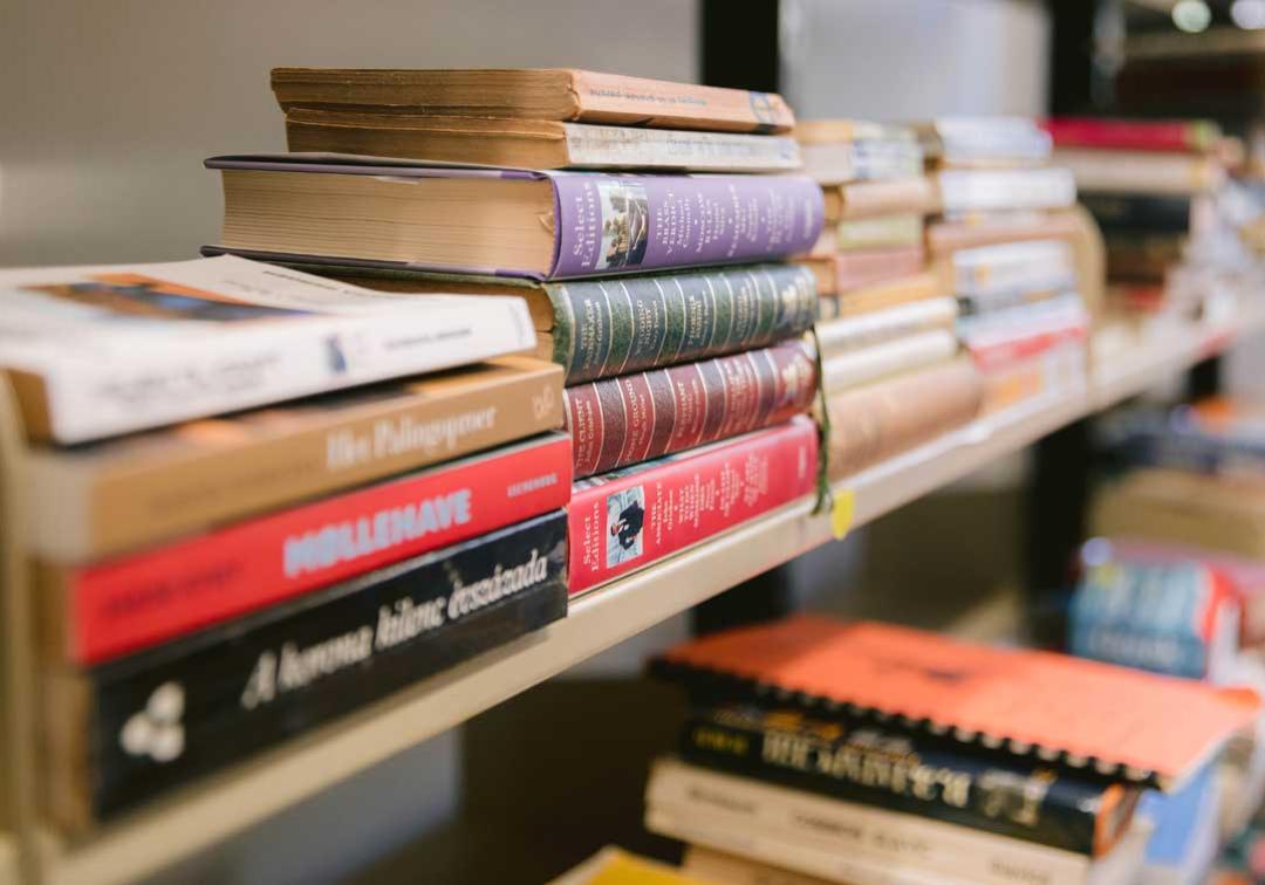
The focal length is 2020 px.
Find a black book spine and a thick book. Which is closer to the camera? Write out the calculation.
Black book spine: pixel (309, 663), depth ~ 57.7 cm
Thick book: pixel (510, 215), depth ~ 70.2 cm
Depths: 57.7 < 70.2
Closer: black book spine
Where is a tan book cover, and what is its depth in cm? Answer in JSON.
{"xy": [275, 455], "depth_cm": 56.2}
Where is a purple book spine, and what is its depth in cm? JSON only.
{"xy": [681, 221], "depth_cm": 75.8}
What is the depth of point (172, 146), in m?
0.834
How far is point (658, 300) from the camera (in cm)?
75.1
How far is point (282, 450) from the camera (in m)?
0.563
